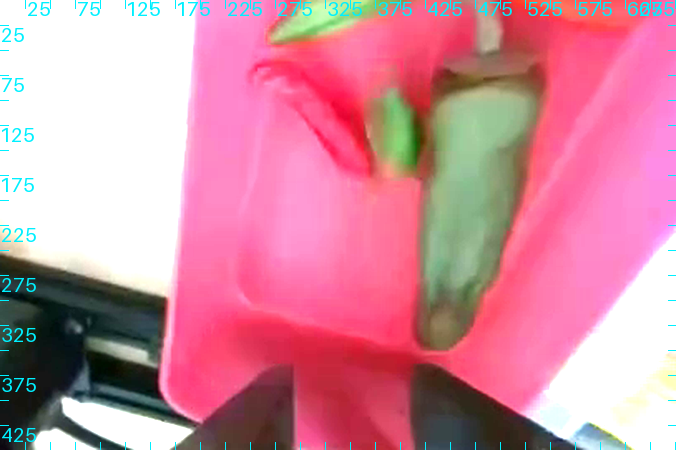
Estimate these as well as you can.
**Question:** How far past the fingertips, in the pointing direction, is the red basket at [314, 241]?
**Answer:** approx. 0.126 m

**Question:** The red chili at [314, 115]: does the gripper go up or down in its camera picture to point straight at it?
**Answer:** up

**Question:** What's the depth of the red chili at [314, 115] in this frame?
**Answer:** approx. 0.182 m

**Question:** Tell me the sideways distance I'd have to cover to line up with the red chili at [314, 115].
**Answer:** 0.006 m to the left

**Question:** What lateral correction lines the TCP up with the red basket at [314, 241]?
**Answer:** 0.005 m to the left

